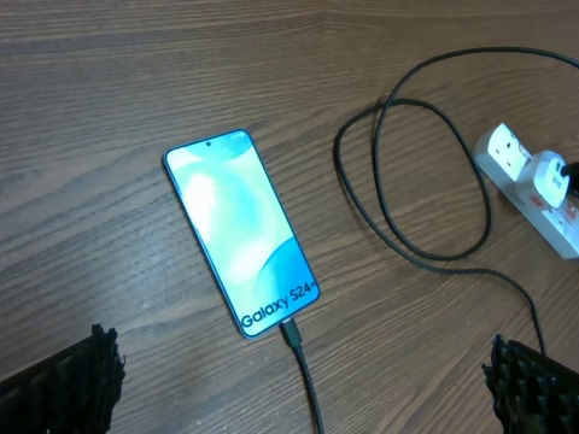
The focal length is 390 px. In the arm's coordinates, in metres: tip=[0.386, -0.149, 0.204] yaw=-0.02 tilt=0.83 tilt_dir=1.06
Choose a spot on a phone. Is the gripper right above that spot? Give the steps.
Phone: at (244, 233)
Spot straight below the gripper: (168, 331)
Offset right in the picture ~ 0.050 m
Offset up in the picture ~ 0.075 m
Picture right, in the arm's axes = (cos(yaw), sin(yaw)) = (cos(-0.02), sin(-0.02)) = (1.000, -0.020)
Picture up, in the arm's axes = (-sin(yaw), cos(yaw)) = (0.020, 1.000)
Move = offset right * picture right + offset up * picture up = 0.050 * (1.000, -0.020) + 0.075 * (0.020, 1.000) = (0.052, 0.074) m
Goal = tip + move = (0.386, -0.149) + (0.052, 0.074) = (0.438, -0.075) m
Distance to move = sqrt(0.052**2 + 0.074**2) = 0.090 m
Lined up (within 0.02 m)? 0.090 >= 0.02, so no
